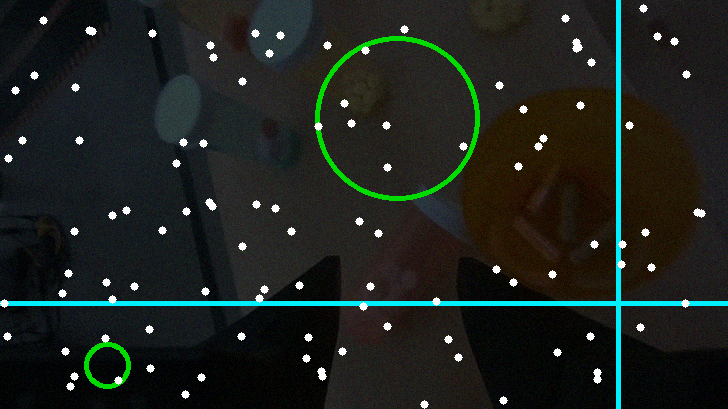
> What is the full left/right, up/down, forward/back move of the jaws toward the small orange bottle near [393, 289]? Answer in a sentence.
Travel 0.0 inches to the left, 0.9 inches down and 1.1 inches forward.
